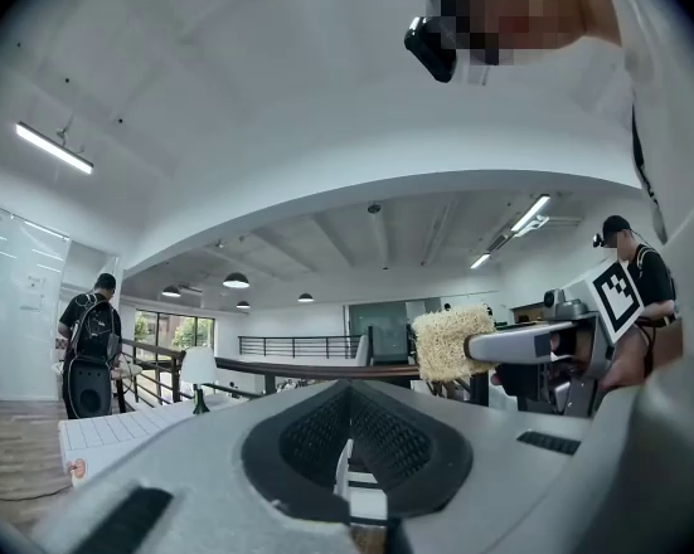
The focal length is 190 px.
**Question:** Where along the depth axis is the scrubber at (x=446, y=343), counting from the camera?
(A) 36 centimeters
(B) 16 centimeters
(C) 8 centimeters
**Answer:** B

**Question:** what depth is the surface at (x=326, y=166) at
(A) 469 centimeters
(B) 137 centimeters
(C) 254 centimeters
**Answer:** B

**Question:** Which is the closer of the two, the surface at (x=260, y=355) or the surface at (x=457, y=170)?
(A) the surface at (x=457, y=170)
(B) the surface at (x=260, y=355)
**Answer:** A

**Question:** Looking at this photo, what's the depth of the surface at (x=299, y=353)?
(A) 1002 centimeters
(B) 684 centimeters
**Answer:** B

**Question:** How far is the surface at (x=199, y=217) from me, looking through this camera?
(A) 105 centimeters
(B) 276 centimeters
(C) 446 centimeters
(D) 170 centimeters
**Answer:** D

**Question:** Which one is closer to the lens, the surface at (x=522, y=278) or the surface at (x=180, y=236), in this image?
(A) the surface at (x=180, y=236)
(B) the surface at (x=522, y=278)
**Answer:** A

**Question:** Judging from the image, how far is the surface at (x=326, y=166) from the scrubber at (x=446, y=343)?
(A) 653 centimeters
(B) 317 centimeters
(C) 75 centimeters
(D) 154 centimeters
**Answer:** D

